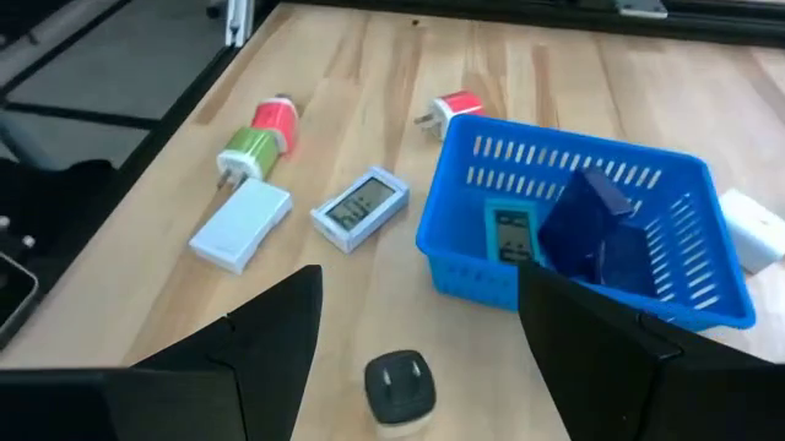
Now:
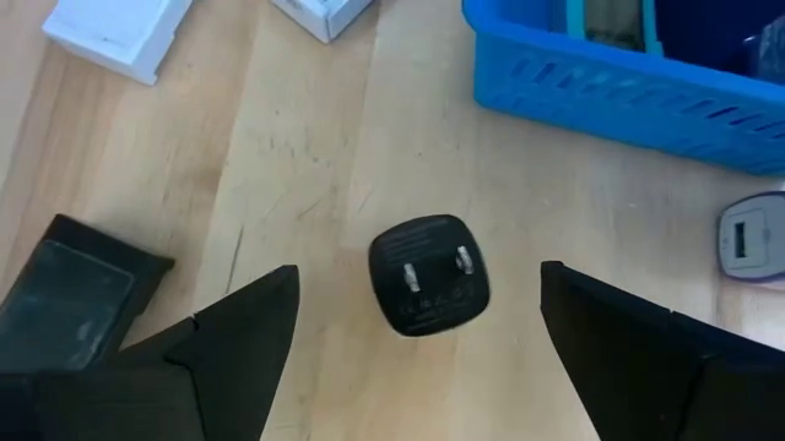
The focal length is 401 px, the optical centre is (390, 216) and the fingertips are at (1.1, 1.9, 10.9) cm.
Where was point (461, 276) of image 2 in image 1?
[418, 385]
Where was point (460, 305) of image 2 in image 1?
[418, 404]
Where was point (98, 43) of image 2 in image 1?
[217, 251]
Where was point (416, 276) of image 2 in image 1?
[388, 375]
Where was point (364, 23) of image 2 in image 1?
[369, 244]
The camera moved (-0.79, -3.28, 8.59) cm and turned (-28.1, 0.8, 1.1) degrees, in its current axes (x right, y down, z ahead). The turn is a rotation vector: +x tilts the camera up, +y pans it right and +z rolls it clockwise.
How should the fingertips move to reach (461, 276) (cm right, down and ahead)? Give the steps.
In image 1: (418, 385)
Lens distortion: small
With the camera's turn undone = (418, 385) rotated by (28.1, -0.8, -1.1) degrees = (412, 179)
Disparity in y = 179 - 276 = -97 px
Pixels from centre = 179 - 216 = -37 px
Depth = (focal length * move down - pixels from centre * move ahead) / disparity = (401 * (-3.28) - (-37) * 8.59) / (-97) = (-1315.28 - (-317.83)) / (-97) = -997.45 / (-97) = 10.3 cm
Right of the camera = (x - centre x) * depth / focal length = (461 - 390) * 10.3 / 401 = 1.8 cm
Down from the camera = (y - centre y) * depth / focal length = (276 - 216) * 10.3 / 401 = 1.5 cm
Offset = (right, down, depth) - fingertips = (1.8, 1.5, 10.3) - (1.1, 1.9, 10.9) = (0.7, -0.4, -0.6) cm
Between the fingers? yes
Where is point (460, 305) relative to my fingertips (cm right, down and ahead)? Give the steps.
In image 1: (418, 404)
Lens distortion: small
With the camera's turn undone = (418, 404) rotated by (28.1, -0.8, -1.1) degrees = (411, 195)
Disparity in y = 195 - 305 = -110 px
Pixels from centre = 195 - 216 = -21 px
Depth = (focal length * move down - pixels from centre * move ahead) / disparity = (401 * (-3.28) - (-21) * 8.59) / (-110) = (-1315.28 - (-180.39)) / (-110) = -1134.89 / (-110) = 10.3 cm
Right of the camera = (x - centre x) * depth / focal length = (460 - 390) * 10.3 / 401 = 1.8 cm
Down from the camera = (y - centre y) * depth / focal length = (305 - 216) * 10.3 / 401 = 2.3 cm
Offset = (right, down, depth) - fingertips = (1.8, 2.3, 10.3) - (1.1, 1.9, 10.9) = (0.7, 0.4, -0.6) cm
Between the fingers? yes
